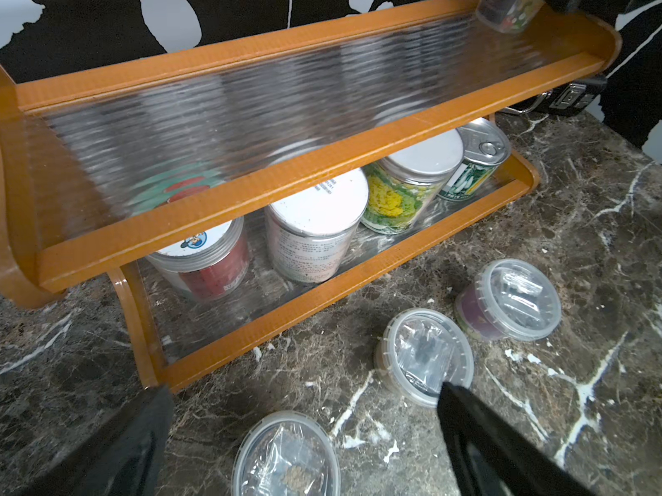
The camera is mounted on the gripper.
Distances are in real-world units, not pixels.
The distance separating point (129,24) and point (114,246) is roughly 397 mm.
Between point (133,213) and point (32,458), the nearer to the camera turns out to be point (133,213).
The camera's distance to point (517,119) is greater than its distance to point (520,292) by 226 mm.
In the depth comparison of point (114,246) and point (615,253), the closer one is point (114,246).
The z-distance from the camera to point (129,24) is 345 mm.
